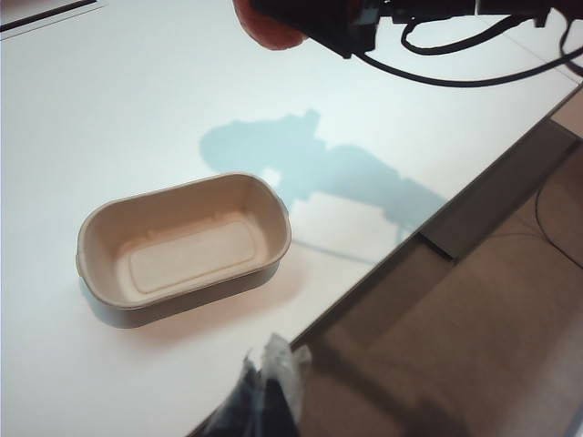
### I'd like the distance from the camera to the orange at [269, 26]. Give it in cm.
32.1

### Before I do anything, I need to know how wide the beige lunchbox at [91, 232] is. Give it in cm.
12.1

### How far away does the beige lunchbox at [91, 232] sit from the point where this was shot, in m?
0.382

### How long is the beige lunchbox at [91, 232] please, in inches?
7.5

